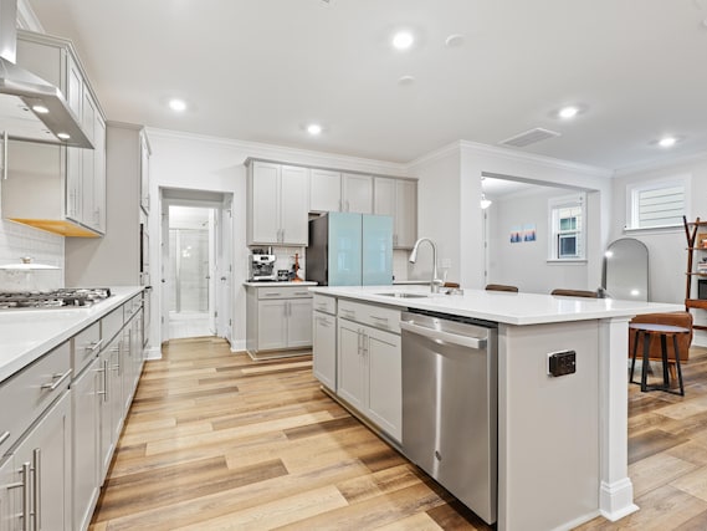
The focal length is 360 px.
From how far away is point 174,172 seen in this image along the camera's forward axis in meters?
4.45

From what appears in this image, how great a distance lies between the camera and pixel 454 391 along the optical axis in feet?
5.39

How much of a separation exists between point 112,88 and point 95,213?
4.44 feet

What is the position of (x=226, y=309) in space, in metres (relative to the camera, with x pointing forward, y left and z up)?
(5.27, 1.90, -0.65)

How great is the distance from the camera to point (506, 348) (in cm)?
143

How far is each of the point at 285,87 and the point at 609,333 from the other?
3.21m

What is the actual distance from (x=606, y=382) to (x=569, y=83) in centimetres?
293

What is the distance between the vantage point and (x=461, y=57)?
2.95 meters

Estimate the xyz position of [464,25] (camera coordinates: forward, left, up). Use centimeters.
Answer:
(256, -77, 168)

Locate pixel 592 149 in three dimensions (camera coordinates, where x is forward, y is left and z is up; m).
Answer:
(5.29, -3.38, 1.65)

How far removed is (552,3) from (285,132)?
3.02 meters

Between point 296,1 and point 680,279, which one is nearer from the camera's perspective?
point 296,1

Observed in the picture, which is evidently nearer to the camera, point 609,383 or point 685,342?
point 609,383

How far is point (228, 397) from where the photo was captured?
3.03 meters

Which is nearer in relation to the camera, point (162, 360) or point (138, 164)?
point (138, 164)

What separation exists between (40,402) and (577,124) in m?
5.27

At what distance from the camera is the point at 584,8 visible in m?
2.41

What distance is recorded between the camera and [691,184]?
5568 millimetres

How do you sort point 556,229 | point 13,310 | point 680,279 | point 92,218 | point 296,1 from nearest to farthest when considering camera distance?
1. point 13,310
2. point 296,1
3. point 92,218
4. point 680,279
5. point 556,229

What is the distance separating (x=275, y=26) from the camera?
2.54 metres

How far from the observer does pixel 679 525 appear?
5.33ft

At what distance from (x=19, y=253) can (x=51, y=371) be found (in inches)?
76.6

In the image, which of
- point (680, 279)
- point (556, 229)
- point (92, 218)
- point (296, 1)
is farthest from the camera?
point (556, 229)
